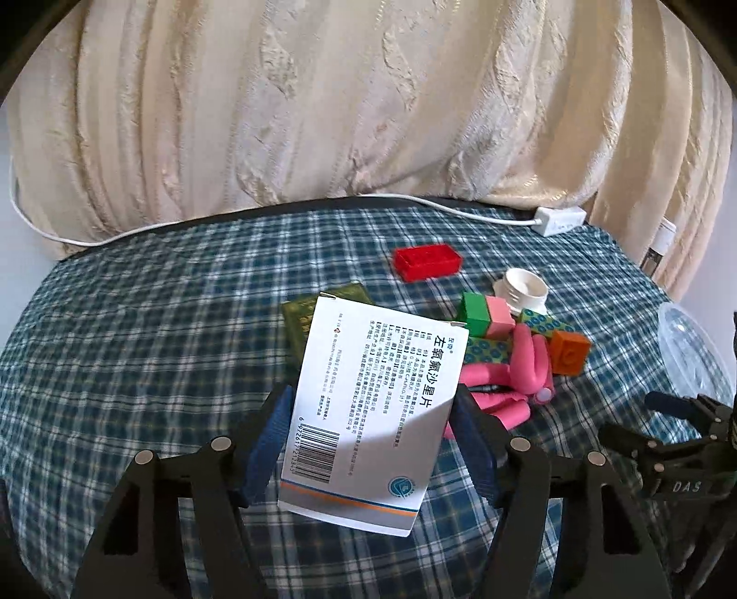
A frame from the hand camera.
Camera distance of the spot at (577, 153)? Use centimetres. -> Approx. 33.3 centimetres
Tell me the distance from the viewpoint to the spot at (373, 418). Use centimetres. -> Approx. 10.1 centimetres
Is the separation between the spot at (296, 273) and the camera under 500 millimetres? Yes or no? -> Yes
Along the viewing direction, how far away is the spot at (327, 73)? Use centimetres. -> Approx. 28.1 centimetres
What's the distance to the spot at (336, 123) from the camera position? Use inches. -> Approx. 13.2 inches
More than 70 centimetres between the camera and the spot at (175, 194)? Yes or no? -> No
